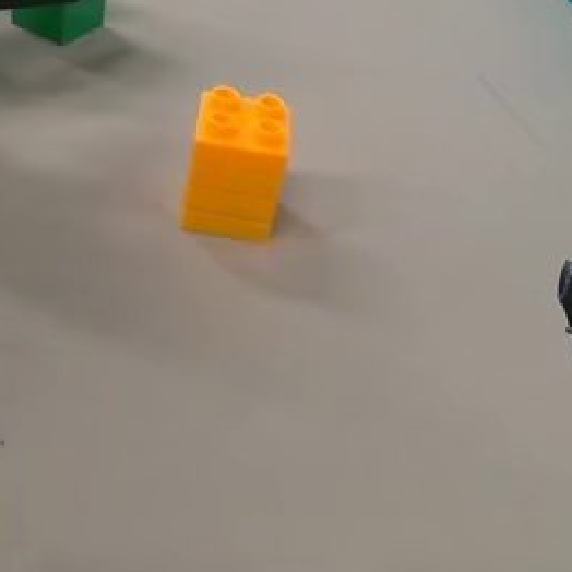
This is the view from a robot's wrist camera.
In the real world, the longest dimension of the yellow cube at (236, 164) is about 4.8 cm.
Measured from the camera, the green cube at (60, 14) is 36.7 cm away.
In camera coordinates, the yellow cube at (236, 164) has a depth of 27.7 cm.
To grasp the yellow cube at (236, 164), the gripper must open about 3.1 cm.
